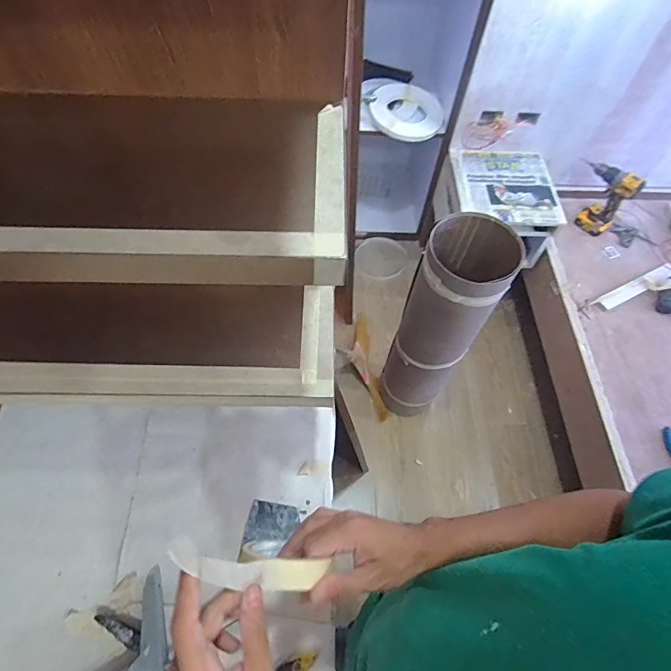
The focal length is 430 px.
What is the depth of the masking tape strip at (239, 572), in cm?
37.8
